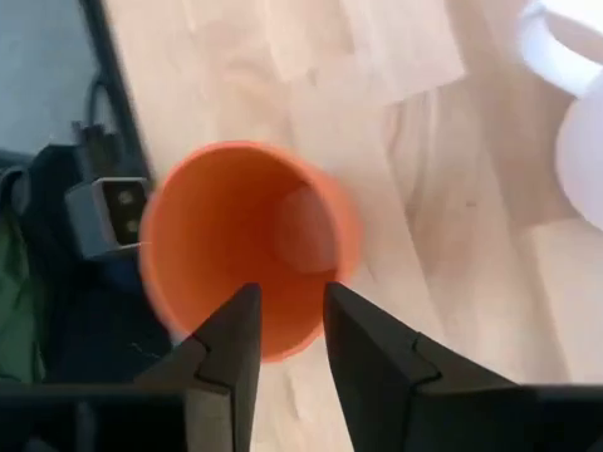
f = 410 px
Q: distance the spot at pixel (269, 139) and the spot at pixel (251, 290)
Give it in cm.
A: About 15.6 cm
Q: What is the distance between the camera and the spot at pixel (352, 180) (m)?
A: About 0.227 m
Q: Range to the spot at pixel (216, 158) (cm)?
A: About 14.5 cm
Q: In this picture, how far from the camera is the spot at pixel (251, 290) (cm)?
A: About 9.9 cm
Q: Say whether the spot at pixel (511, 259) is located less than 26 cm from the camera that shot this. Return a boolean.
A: True
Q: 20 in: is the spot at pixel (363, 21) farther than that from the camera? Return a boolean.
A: False
